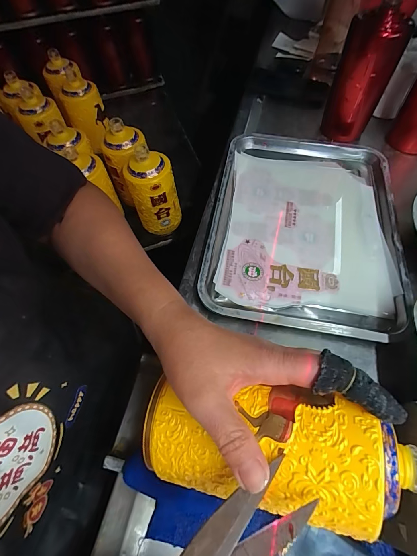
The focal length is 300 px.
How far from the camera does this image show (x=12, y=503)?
22.4 cm

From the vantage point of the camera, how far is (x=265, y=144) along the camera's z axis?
513 millimetres

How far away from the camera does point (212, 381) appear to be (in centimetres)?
18.4

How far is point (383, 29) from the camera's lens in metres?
0.405

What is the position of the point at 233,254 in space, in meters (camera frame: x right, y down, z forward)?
(0.035, -0.033, 0.406)

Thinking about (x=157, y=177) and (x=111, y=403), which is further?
(x=157, y=177)

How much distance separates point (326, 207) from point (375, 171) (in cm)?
11.7

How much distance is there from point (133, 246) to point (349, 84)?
18.28 inches

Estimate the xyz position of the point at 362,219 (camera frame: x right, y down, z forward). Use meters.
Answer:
(0.227, -0.087, 0.437)

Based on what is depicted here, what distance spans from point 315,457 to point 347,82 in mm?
554

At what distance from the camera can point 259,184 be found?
478 millimetres

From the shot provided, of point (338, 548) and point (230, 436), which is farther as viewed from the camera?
point (338, 548)

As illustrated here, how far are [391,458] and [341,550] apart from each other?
0.447 ft

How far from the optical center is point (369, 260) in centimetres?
39.8

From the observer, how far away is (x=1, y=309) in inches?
7.43

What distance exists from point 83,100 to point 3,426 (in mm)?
728

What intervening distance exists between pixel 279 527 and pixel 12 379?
0.606ft

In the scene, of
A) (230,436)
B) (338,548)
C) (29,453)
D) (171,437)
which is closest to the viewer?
(230,436)

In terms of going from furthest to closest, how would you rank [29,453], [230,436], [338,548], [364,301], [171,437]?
[364,301]
[338,548]
[29,453]
[171,437]
[230,436]

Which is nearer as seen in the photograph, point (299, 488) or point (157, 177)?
point (299, 488)

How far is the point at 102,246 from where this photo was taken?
279 mm

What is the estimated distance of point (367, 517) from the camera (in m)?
0.166

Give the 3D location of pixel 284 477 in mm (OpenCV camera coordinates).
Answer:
(45, 118, 180)
